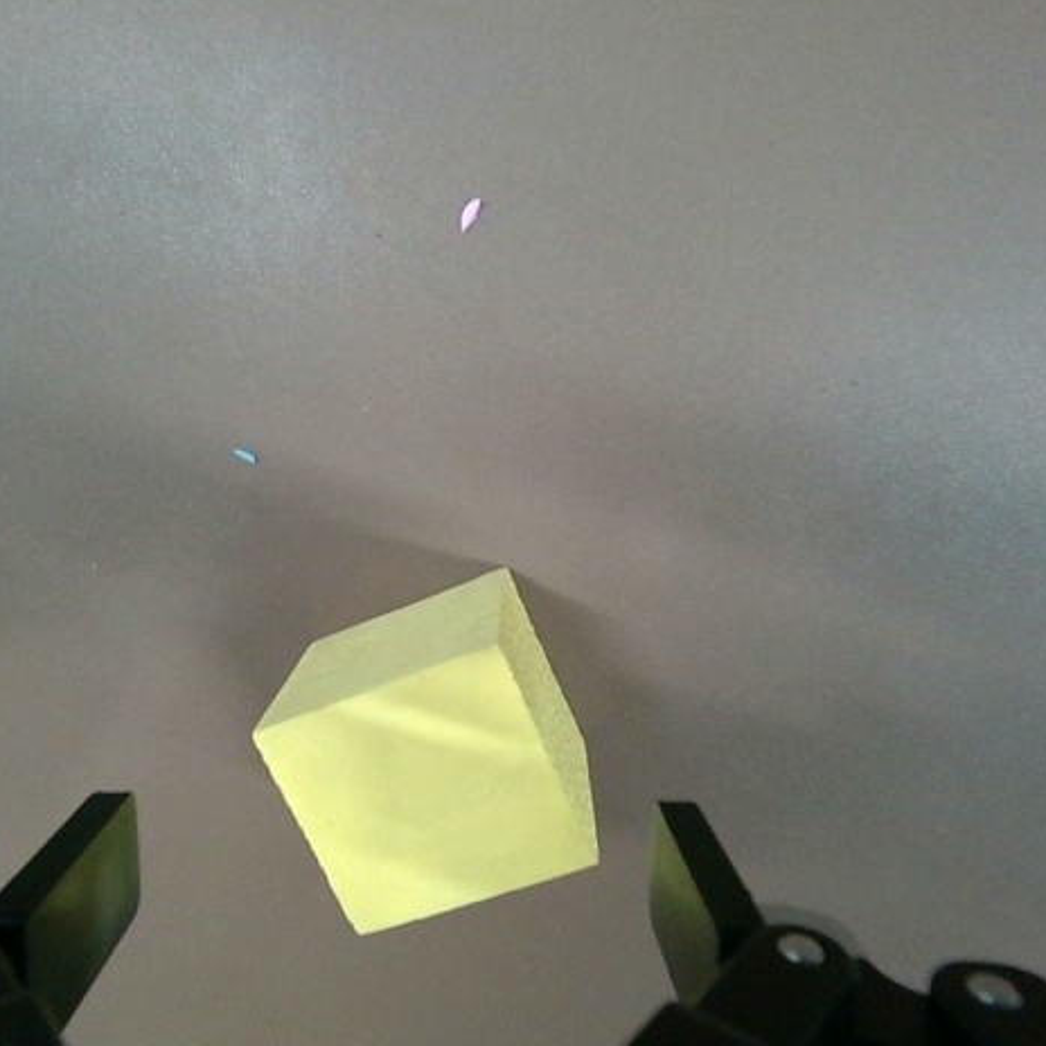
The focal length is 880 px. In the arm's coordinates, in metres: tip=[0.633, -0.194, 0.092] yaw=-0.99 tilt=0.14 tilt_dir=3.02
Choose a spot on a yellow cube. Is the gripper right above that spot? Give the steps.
Yellow cube: pixel (429, 747)
Going straight down, the gripper lands at: (421, 750)
Error right in the image ≈ 0.001 m
Error up in the image ≈ 0.000 m
Image right, in the arm's axes = (cos(yaw), sin(yaw)) = (cos(-0.99), sin(-0.99)) = (0.549, -0.836)
Image up, in the arm's axes = (-sin(yaw), cos(yaw)) = (0.836, 0.549)
Move = error right × image right + error up × image up = 0.001 × (0.549, -0.836) + 0.000 × (0.836, 0.549) = (0.001, -0.001) m
New position = tip + move = (0.633, -0.194) + (0.001, -0.001) = (0.634, -0.195) m
Distance to move = √(0.001² + (-0.001)²) = 0.001 m
Lined up (within 0.02 m)? 0.001 < 0.02, so yes
